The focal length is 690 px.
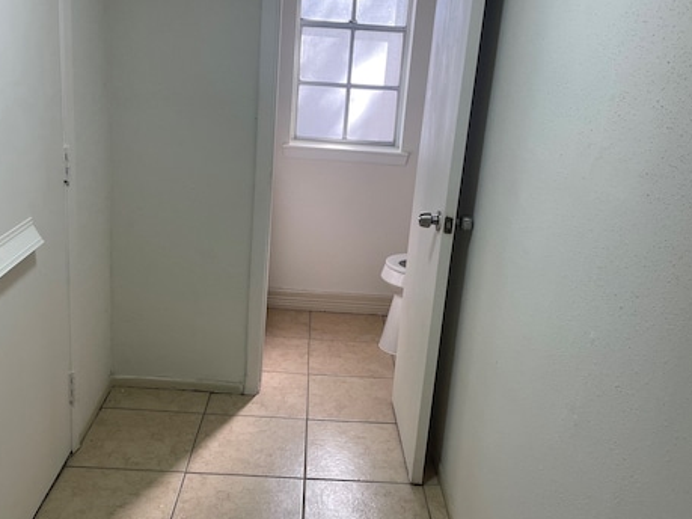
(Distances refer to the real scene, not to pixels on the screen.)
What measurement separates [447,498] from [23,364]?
1.28 metres

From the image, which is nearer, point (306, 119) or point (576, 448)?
point (576, 448)

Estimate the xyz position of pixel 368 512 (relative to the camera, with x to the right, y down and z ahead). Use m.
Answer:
(0.07, 0.76, 2.06)

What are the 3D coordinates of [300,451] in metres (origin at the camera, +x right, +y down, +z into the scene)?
(-0.16, 0.66, 2.34)

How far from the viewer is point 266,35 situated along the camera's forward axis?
231 centimetres

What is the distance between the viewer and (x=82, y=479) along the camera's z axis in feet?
6.85

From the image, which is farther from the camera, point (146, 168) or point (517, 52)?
point (146, 168)

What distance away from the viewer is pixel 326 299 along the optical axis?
12.1 ft

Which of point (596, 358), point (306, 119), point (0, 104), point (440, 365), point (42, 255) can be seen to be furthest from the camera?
point (306, 119)

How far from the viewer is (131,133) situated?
240cm

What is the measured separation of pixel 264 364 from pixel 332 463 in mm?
777

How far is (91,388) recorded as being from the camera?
7.78 ft

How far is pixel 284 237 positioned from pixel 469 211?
165cm

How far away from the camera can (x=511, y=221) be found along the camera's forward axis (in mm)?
1626

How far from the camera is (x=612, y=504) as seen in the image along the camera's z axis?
40.9 inches

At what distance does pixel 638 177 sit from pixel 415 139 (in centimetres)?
245

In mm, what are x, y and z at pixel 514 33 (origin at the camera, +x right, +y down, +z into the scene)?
(411, -550, 1700)

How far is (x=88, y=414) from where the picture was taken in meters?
2.35

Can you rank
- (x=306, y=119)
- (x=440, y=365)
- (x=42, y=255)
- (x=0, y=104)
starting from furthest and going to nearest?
(x=306, y=119) > (x=440, y=365) > (x=42, y=255) > (x=0, y=104)

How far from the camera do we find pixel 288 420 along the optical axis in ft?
8.31

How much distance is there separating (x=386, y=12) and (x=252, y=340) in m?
1.75

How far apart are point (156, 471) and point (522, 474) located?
4.07 ft

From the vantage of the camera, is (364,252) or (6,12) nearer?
(6,12)
